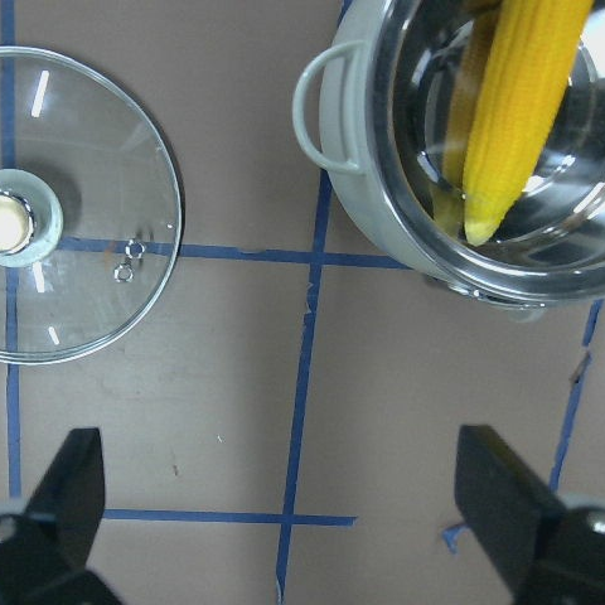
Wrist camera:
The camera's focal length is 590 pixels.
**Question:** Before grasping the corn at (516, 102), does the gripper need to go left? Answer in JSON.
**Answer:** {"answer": false}

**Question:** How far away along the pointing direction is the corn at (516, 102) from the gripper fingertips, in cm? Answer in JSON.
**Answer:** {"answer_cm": 22.7}

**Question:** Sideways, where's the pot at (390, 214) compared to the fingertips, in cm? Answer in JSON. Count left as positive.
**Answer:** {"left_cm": -7.0}

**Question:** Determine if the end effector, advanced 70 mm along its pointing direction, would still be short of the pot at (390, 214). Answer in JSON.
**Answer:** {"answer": true}

